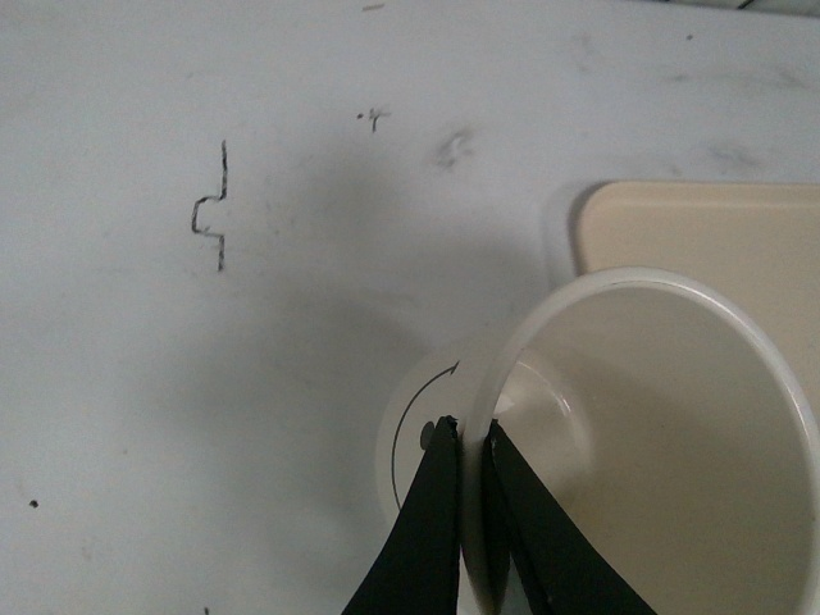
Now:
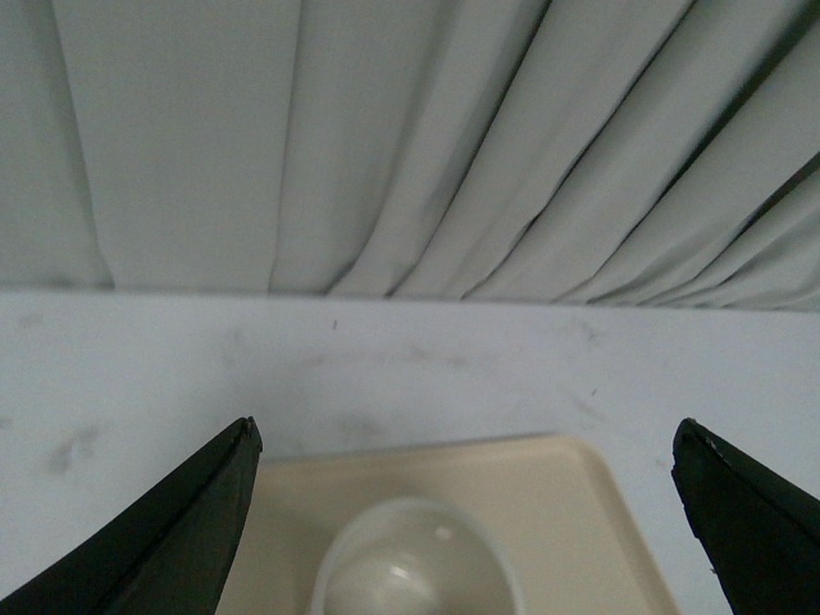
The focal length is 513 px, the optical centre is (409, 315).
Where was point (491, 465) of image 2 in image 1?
out of view
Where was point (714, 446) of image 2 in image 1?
on the gripper
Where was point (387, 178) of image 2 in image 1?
out of view
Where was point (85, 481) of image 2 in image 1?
[474, 182]
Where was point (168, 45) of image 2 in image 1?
out of view
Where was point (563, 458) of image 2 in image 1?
out of view
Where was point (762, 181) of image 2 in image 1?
out of view
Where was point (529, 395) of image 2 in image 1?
out of view
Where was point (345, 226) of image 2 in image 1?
out of view
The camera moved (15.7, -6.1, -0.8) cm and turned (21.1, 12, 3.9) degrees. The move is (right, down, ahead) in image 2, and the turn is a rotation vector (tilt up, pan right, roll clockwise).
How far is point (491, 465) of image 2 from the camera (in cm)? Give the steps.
In image 1: out of view, so can't triangulate
Estimated depth ≈ 36.6 cm
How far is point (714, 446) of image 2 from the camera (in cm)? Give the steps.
In image 1: it moves with the camera, so can't triangulate
Estimated depth ≈ 8.9 cm
